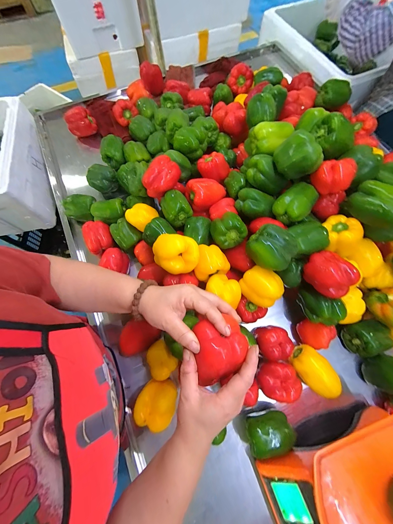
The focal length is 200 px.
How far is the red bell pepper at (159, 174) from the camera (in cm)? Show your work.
Endpoints: (176, 162), (148, 196)
Actual size ≈ 11.0 cm
Size in pixels = sqrt((176 - 148)^2 + (196 - 162)^2) = 44 px
Depth = focal length * actual size / size in pixels = 200 * 11.0 / 44 = 50.0 cm
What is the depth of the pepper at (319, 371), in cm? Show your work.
Endpoints: (293, 349), (340, 395)
Actual size ≈ 14.0 cm
Size in pixels = sqrt((340 - 293)^2 + (395 - 349)^2) = 66 px
Depth = focal length * actual size / size in pixels = 200 * 14.0 / 66 = 42.4 cm
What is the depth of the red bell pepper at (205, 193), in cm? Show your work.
Endpoints: (185, 195), (226, 195)
Actual size ≈ 10.5 cm
Size in pixels = 226 - 185 = 41 px
Depth = focal length * actual size / size in pixels = 200 * 10.5 / 41 = 51.2 cm
